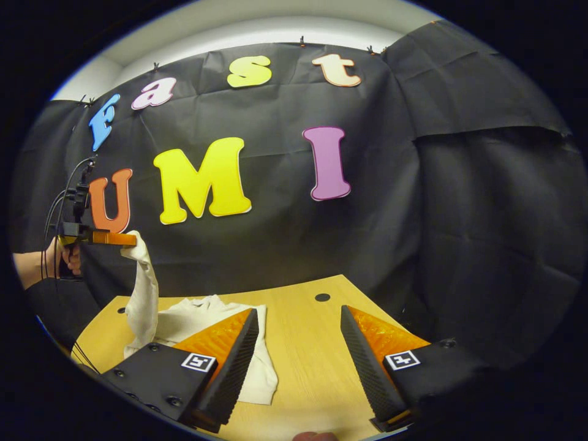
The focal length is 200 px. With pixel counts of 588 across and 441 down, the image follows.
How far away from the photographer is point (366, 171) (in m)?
0.714

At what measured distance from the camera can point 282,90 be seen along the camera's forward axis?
2.122 feet

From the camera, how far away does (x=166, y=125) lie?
1.886ft

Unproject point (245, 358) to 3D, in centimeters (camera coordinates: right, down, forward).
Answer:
(-3.1, 9.7, 9.2)

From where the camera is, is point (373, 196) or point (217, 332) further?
point (373, 196)

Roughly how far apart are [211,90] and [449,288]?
4.356ft

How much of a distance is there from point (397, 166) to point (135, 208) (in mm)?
1080

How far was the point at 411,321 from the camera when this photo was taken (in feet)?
2.365

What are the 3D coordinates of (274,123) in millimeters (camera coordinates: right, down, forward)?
(-77, -415, 656)

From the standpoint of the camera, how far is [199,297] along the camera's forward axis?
0.684 m

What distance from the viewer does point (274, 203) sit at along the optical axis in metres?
0.685

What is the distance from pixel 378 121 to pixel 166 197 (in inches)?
35.84

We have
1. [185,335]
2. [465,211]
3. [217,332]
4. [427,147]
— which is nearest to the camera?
[217,332]

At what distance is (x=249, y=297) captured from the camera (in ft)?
2.242

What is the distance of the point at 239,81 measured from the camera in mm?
614

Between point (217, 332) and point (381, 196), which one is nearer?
point (217, 332)

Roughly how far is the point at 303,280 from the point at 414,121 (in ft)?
3.018
